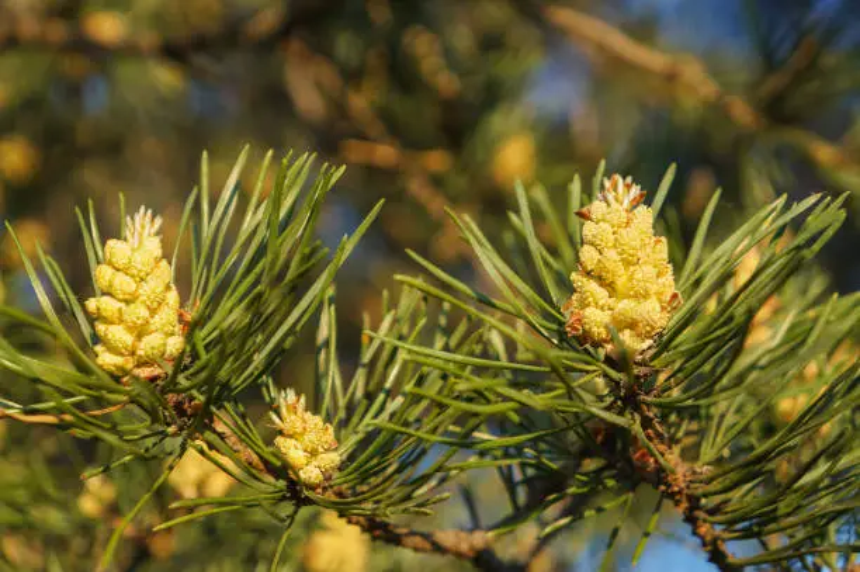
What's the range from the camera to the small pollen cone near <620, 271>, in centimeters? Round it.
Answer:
23
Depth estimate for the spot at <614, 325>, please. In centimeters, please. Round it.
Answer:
23
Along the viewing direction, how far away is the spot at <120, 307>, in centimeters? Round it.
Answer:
23
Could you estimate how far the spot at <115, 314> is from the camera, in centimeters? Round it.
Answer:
23
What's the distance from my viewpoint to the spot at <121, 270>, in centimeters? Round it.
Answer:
24
